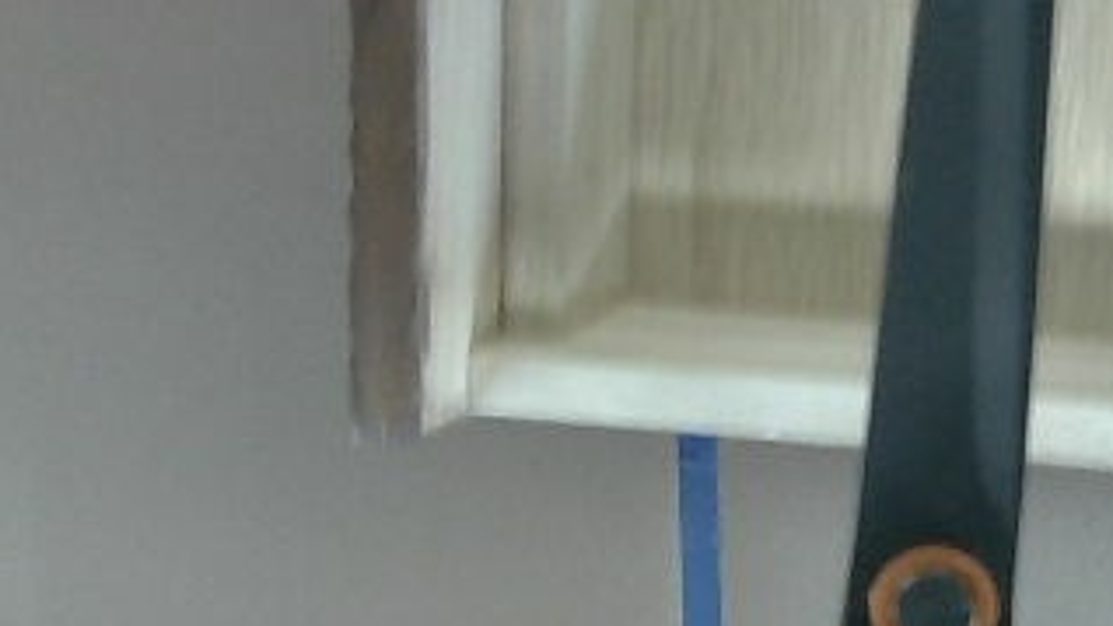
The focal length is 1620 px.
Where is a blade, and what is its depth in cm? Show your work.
Pixel: (950, 414)
Edge pixels: (895, 202), (1038, 212)
Size in the image = √((1038 − 895)² + (212 − 202)²) = 143 px
Physical size ≈ 1.2 cm
Distance from the camera = focal length × physical size ÷ size in the image = 1620 × 1.2 ÷ 143 = 13.6 cm
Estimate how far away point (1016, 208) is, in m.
0.14
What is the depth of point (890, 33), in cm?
30.4
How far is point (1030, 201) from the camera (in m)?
0.14
